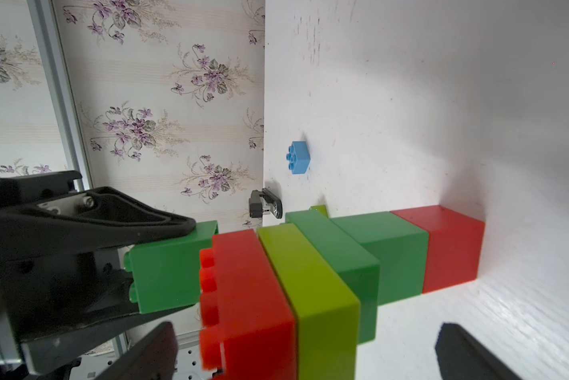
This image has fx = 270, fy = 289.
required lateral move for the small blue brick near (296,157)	left
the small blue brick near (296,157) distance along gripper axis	28.0 centimetres
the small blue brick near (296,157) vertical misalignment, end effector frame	down: 4.5 centimetres
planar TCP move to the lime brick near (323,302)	right: 0.5 centimetres, then up: 2.4 centimetres
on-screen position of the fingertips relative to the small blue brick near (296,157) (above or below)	below
